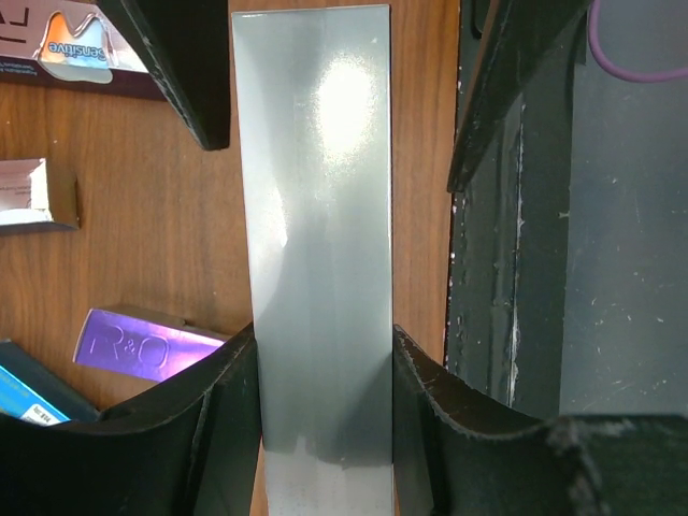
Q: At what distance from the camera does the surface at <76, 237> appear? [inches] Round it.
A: Approximately 13 in.
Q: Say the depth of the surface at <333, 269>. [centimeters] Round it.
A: Approximately 11 cm.
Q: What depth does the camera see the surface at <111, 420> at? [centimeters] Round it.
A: Approximately 6 cm.
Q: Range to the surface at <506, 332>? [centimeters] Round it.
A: Approximately 38 cm.
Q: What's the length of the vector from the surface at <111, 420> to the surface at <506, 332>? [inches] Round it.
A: Approximately 14 in.
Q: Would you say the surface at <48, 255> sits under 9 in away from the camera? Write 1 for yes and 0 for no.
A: 0
